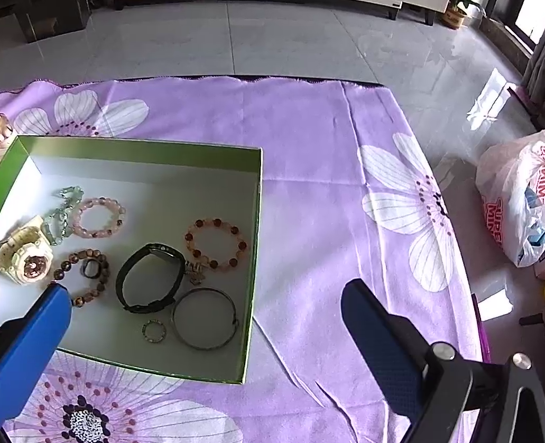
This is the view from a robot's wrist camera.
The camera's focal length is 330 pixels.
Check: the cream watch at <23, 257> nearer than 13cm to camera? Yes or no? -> no
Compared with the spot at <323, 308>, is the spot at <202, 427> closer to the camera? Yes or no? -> yes
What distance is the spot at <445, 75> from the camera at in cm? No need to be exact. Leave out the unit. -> 142
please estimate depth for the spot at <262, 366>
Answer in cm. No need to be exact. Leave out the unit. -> 27
